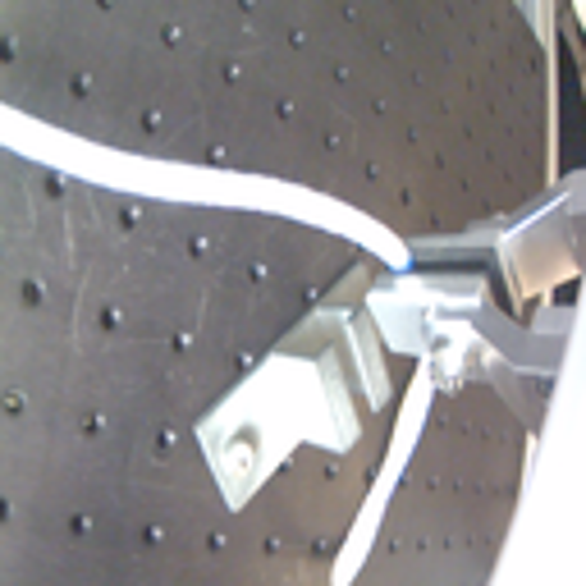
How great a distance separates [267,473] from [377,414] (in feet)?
0.204

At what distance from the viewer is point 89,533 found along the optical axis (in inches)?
5.22

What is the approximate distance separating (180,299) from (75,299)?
1.37 inches

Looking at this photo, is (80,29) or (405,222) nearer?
(80,29)

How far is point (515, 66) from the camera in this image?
0.993ft

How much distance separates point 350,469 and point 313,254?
71 millimetres

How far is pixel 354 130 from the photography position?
0.662ft

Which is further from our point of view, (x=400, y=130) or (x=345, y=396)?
(x=400, y=130)

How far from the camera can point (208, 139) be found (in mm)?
160

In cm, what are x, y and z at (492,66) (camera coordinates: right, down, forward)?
(13.2, -11.0, 28.2)

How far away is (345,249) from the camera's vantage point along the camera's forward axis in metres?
0.197

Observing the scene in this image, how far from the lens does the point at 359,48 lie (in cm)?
20.5

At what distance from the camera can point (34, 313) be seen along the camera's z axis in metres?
0.125

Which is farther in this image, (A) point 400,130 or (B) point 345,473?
(A) point 400,130

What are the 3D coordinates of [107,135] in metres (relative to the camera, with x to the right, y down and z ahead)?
(-0.056, -0.036, 0.138)

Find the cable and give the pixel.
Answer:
(208, 180)

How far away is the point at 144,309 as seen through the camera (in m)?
0.145
